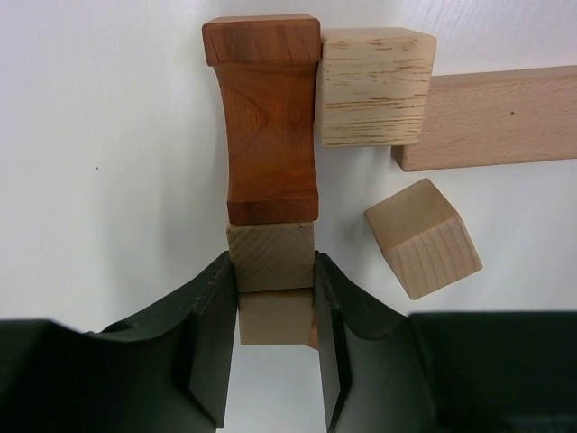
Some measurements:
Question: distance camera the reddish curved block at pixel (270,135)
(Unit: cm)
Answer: 11.7 centimetres.

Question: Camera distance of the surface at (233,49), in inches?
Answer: 3.8 inches.

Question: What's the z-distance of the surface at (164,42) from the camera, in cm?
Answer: 11.4 centimetres.

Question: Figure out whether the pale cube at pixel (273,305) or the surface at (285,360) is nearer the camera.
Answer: The pale cube at pixel (273,305).

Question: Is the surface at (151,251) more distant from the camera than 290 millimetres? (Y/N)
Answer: N.

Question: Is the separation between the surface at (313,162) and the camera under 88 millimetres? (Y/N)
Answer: N.

